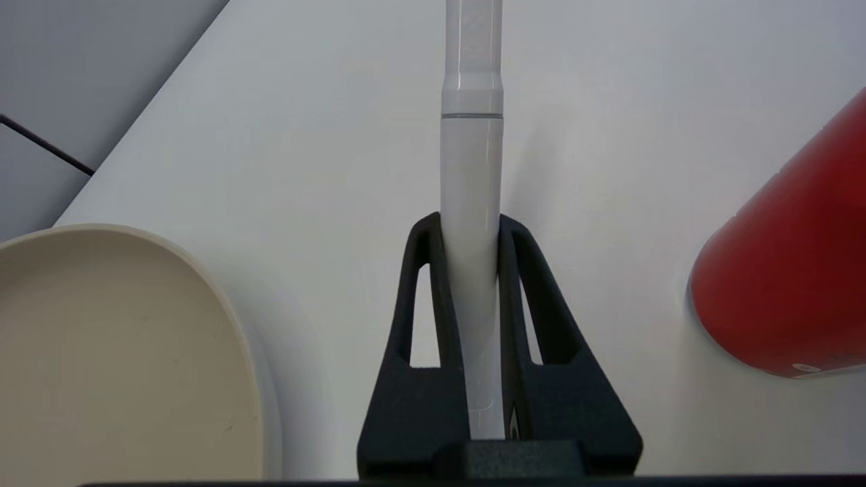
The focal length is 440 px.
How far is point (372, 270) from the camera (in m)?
0.198
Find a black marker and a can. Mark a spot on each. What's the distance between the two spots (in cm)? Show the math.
Black marker: pixel (471, 168), depth ≈ 11.0 cm
Can: pixel (791, 270), depth ≈ 10.7 cm
Difference in the image plane ≈ 8.3 cm
Depth difference = 11.0 - 10.7 = 0.3 cm
Straight-line distance = √(difference in the image plane² + depth difference²) = √(8.3² + 0.3²) = 8.3 cm
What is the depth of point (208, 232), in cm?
22.7
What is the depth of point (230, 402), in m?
0.180
